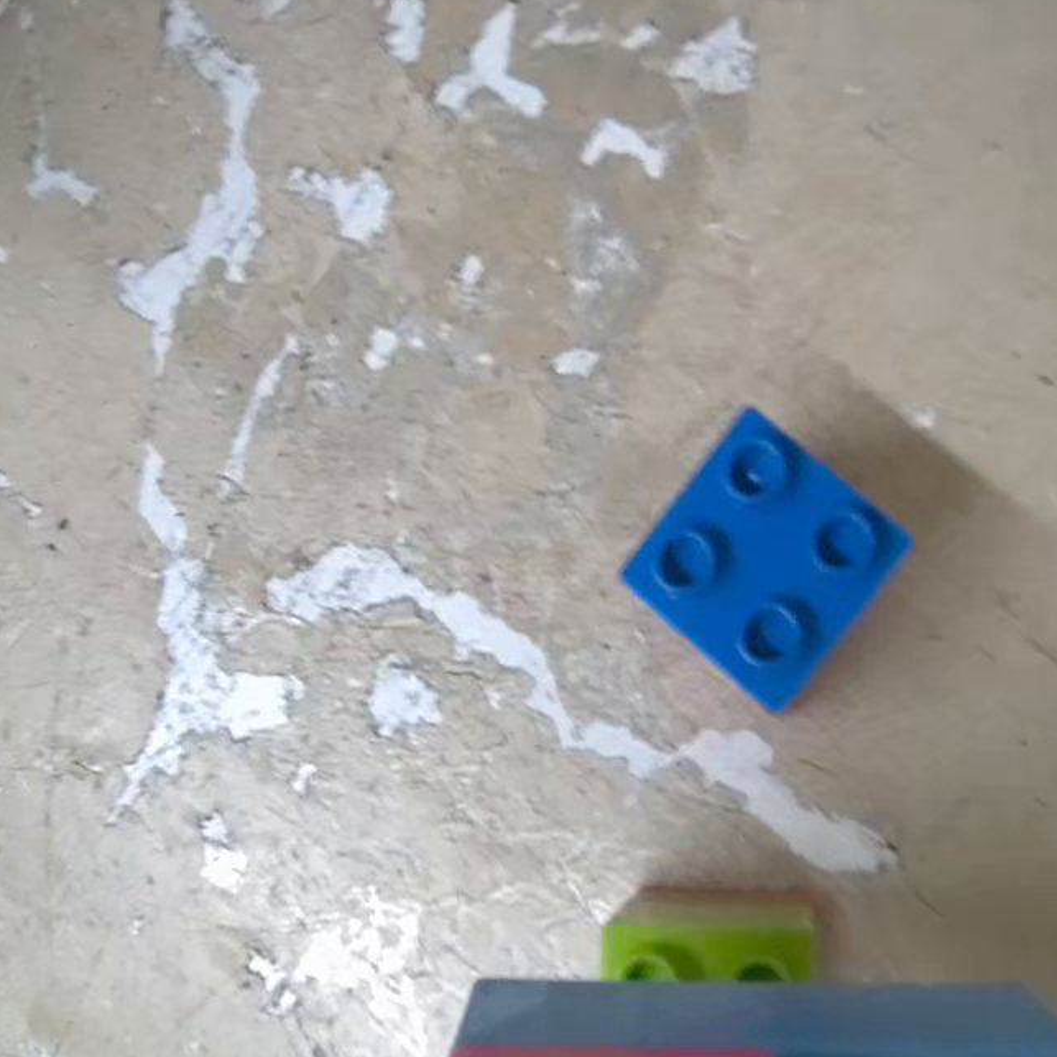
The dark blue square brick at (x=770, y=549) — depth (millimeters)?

164 mm.

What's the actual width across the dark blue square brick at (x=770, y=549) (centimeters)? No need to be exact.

3 cm.

